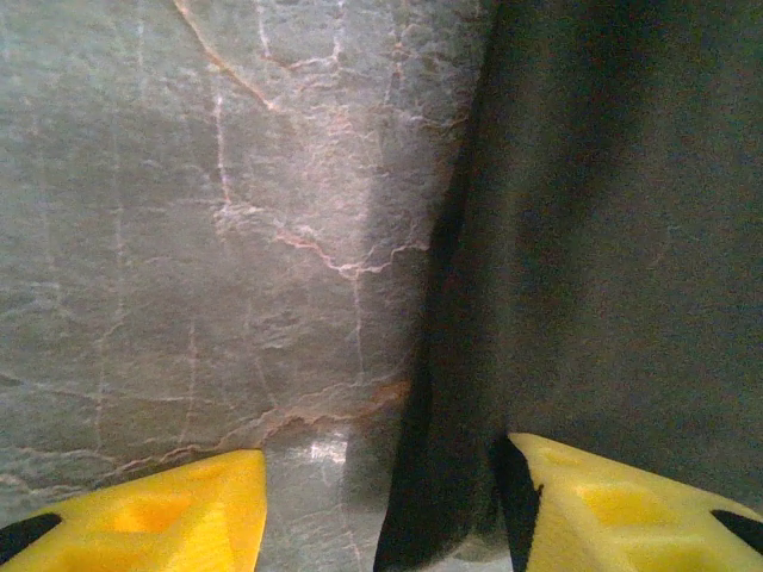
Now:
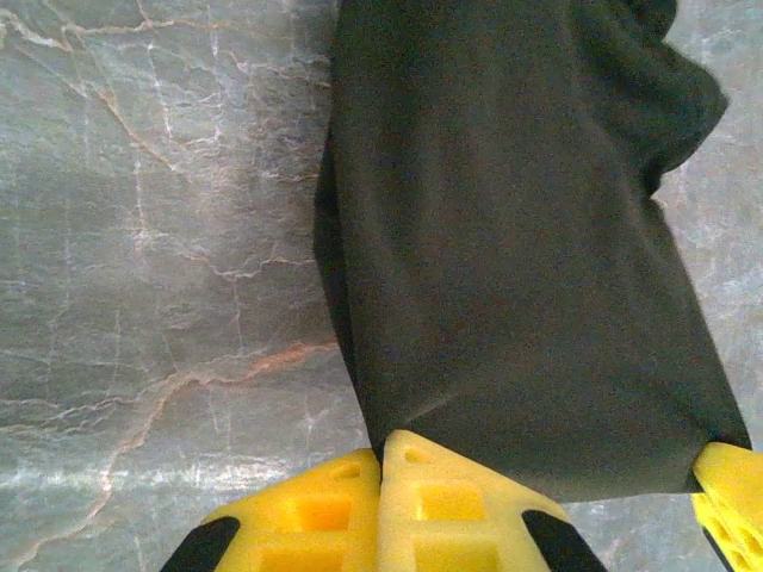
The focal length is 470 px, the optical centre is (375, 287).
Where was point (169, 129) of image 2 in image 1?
[266, 42]
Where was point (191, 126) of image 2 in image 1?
[298, 38]
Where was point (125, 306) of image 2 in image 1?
[203, 318]
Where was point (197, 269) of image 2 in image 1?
[303, 262]
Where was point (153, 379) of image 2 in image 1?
[241, 419]
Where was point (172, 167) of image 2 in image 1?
[269, 104]
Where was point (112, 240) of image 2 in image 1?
[183, 219]
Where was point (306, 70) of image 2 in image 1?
out of view
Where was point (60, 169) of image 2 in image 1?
[103, 108]
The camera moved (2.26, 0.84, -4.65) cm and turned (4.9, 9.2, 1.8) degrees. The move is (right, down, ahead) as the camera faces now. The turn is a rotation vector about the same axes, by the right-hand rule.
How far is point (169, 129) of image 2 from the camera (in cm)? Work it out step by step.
Same point in image 1: (266, 42)
Lens distortion: small
With the camera's turn undone = (266, 42) rotated by (-4.9, -9.2, -1.8) degrees = (182, 85)
Parallax in y = 85 - 129 = -44 px
Pixels from centre = 85 - 287 = -202 px
Depth = (focal length · move down - pixels from centre · move ahead) / parallax = (470 · 0.84 - (-202) · (-4.65)) / (-44) = (394.8 - 939.3) / (-44) = -544.5 / (-44) = 12.4 cm
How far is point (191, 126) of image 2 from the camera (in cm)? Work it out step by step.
Same point in image 1: (298, 38)
Lens distortion: small
With the camera's turn undone = (298, 38) rotated by (-4.9, -9.2, -1.8) degrees = (215, 82)
Parallax in y = 82 - 126 = -44 px
Pixels from centre = 82 - 287 = -205 px
Depth = (focal length · move down - pixels from centre · move ahead) / parallax = (470 · 0.84 - (-205) · (-4.65)) / (-44) = (394.8 - 953.25) / (-44) = -558.45 / (-44) = 12.7 cm
